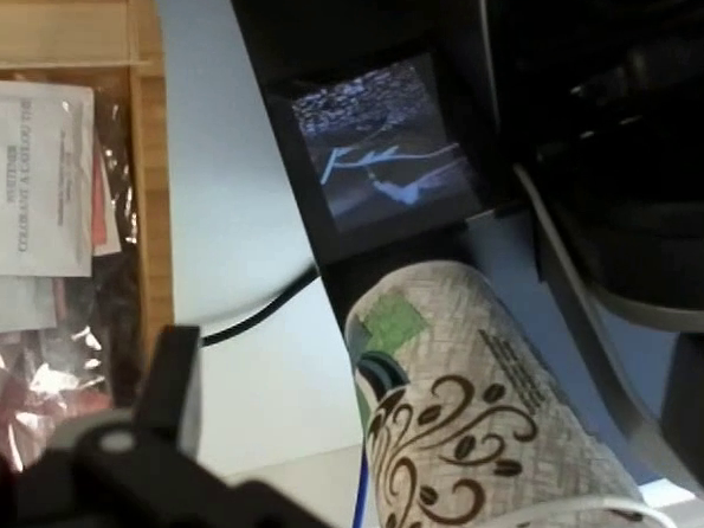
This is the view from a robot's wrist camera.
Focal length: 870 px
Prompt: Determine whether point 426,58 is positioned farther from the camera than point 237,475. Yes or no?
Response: no

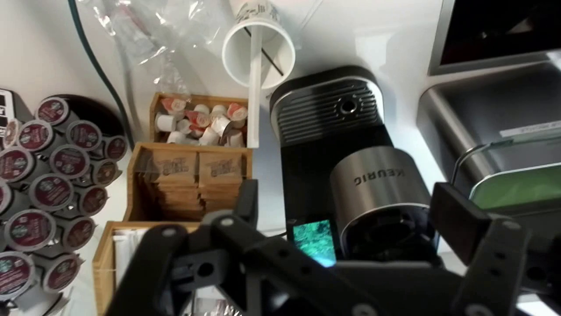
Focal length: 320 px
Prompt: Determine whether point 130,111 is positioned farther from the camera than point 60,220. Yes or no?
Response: yes

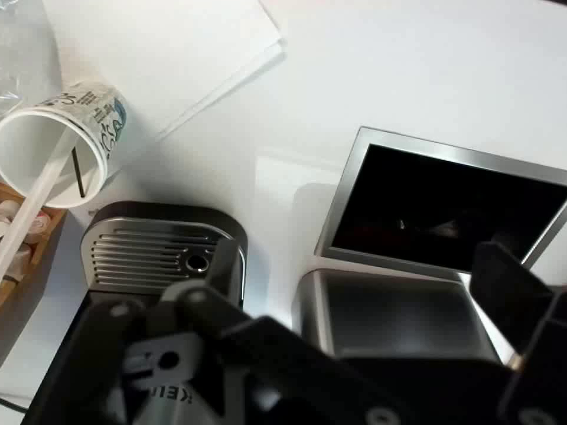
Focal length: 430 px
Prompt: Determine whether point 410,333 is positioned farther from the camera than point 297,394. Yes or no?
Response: yes

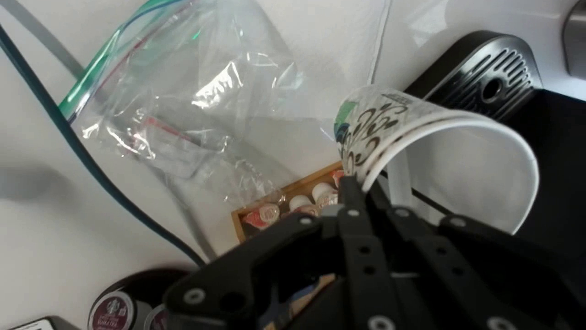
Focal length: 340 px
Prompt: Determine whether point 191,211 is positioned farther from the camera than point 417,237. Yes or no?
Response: yes

